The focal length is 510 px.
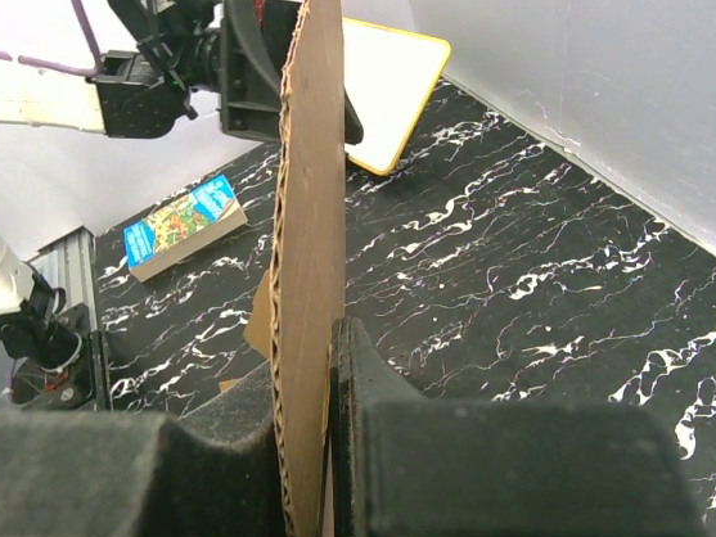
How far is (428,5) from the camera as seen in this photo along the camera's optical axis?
2.901 feet

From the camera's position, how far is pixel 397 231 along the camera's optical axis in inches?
27.87

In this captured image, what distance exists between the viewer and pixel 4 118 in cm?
45.1

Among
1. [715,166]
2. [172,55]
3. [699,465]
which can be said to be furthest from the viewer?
[715,166]

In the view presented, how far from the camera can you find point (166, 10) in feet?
1.342

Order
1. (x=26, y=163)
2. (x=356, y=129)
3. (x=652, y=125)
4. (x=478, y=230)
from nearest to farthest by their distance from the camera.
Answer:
(x=356, y=129) → (x=652, y=125) → (x=478, y=230) → (x=26, y=163)

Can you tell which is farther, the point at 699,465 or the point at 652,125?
the point at 652,125

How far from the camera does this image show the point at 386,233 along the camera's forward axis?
713 millimetres

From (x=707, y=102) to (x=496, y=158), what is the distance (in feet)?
0.934

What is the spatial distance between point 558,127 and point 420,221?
243 millimetres

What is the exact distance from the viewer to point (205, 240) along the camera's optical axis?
809mm

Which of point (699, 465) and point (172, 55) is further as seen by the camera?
point (172, 55)

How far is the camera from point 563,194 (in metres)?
0.662

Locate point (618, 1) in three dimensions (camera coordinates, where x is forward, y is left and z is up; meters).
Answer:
(0.532, -0.277, 0.283)

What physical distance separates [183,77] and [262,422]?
44.3 cm

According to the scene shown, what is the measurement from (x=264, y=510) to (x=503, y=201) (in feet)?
2.187

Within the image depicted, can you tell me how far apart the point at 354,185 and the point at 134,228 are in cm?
38.7

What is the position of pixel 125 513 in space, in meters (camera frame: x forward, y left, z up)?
(0.033, 0.015, -0.016)

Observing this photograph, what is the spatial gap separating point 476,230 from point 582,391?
250mm

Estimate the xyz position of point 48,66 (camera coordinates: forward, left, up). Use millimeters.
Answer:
(442, 274, 179)

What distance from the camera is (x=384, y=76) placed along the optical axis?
782 millimetres

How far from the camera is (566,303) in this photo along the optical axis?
1.837 feet

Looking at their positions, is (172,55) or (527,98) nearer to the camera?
(172,55)
